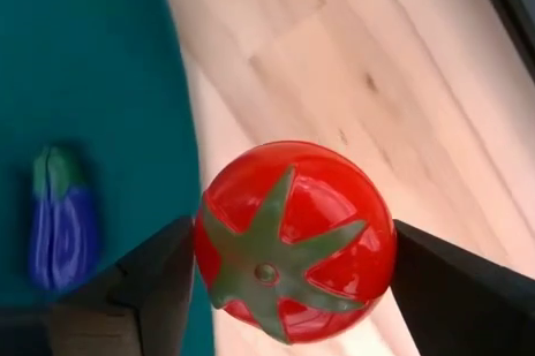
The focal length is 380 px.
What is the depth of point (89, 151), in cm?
20.1
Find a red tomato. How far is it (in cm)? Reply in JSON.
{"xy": [295, 242], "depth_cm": 8.3}
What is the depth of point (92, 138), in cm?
19.9
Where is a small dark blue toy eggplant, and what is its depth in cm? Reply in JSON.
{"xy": [65, 239], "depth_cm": 19.0}
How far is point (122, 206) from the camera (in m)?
0.209
